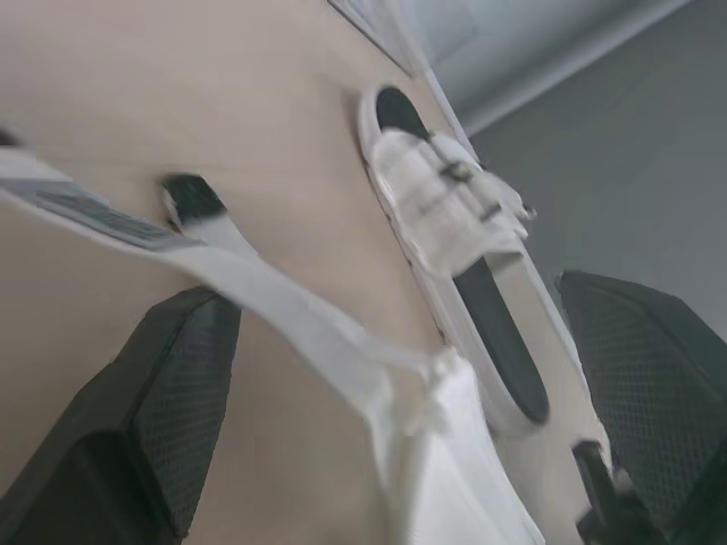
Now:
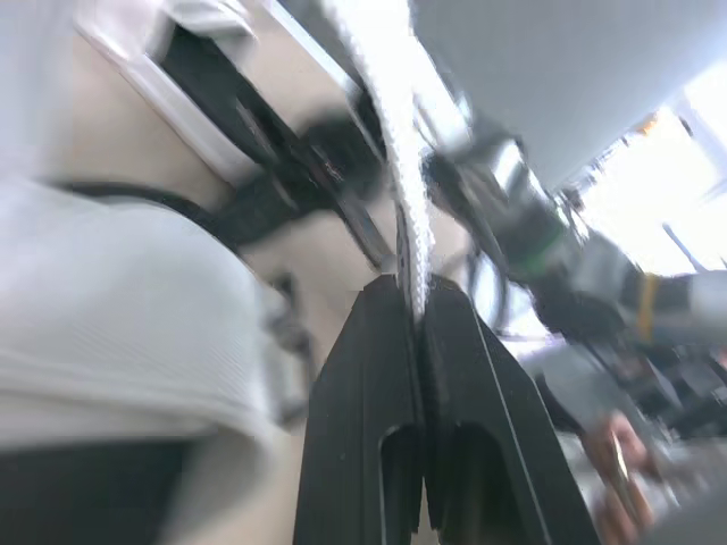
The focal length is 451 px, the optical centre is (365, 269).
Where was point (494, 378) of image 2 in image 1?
on the gripper
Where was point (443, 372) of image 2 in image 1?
on the gripper
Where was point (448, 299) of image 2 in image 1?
on the gripper
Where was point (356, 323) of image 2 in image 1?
on the gripper
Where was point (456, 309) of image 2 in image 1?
on the gripper
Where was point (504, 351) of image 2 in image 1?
on the gripper
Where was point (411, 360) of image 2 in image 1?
on the gripper
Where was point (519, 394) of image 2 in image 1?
on the gripper
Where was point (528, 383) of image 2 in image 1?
on the gripper
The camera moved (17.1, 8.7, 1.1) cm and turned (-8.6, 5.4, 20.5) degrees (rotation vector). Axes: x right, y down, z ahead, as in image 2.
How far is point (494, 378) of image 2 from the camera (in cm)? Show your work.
Match in image 1: it moves with the camera, so can't triangulate
Estimated depth: about 6.3 cm
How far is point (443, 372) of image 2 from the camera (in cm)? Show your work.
Match in image 1: it moves with the camera, so can't triangulate
Estimated depth: about 6.3 cm
